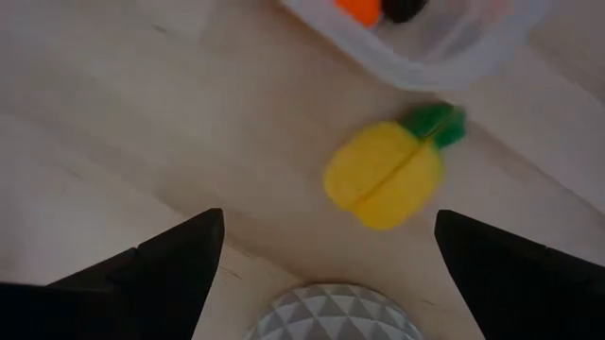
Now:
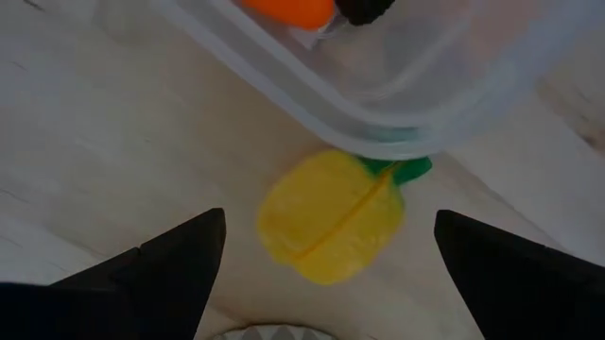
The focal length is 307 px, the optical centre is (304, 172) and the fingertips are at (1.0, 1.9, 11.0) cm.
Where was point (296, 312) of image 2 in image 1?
[353, 270]
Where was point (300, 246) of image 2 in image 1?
[358, 194]
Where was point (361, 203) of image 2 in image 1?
[408, 159]
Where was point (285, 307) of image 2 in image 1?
[342, 267]
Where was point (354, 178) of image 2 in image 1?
[399, 142]
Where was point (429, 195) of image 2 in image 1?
[466, 161]
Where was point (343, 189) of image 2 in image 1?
[390, 151]
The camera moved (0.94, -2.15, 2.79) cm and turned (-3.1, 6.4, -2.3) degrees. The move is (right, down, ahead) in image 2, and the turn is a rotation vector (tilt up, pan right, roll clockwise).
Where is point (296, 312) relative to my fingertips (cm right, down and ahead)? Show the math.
In image 1: (353, 270)
Lens distortion: small
Corrected for the turn = (353, 270) rotated by (3.1, -6.4, 2.3) degrees = (314, 252)
Disparity in y = 252 - 312 = -60 px
Pixels from centre = 252 - 172 = 80 px
Depth = (focal length * move down - pixels from centre * move ahead) / disparity = (307 * (-2.15) - 80 * 2.79) / (-60) = (-660.05 - 223.2) / (-60) = -883.25 / (-60) = 14.7 cm
Right of the camera = (x - centre x) * depth / focal length = (296 - 304) * 14.7 / 307 = -0.4 cm
Down from the camera = (y - centre y) * depth / focal length = (312 - 172) * 14.7 / 307 = 6.7 cm
Offset = (right, down, depth) - fingertips = (-0.4, 6.7, 14.7) - (1.0, 1.9, 11.0) = (-1.4, 4.8, 3.7) cm
Between the fingers? no
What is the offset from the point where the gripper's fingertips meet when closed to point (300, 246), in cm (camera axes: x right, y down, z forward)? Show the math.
In image 1: (358, 194)
Lens distortion: small
Corrected for the turn = (358, 194) rotated by (3.1, -6.4, 2.3) degrees = (323, 179)
Disparity in y = 179 - 246 = -67 px
Pixels from centre = 179 - 172 = 7 px
Depth = (focal length * move down - pixels from centre * move ahead) / disparity = (307 * (-2.15) - 7 * 2.79) / (-67) = (-660.05 - 19.53) / (-67) = -679.58 / (-67) = 10.1 cm
Right of the camera = (x - centre x) * depth / focal length = (300 - 304) * 10.1 / 307 = -0.1 cm
Down from the camera = (y - centre y) * depth / focal length = (246 - 172) * 10.1 / 307 = 2.4 cm
Offset = (right, down, depth) - fingertips = (-0.1, 2.4, 10.1) - (1.0, 1.9, 11.0) = (-1.1, 0.5, -0.9) cm
Between the fingers? yes
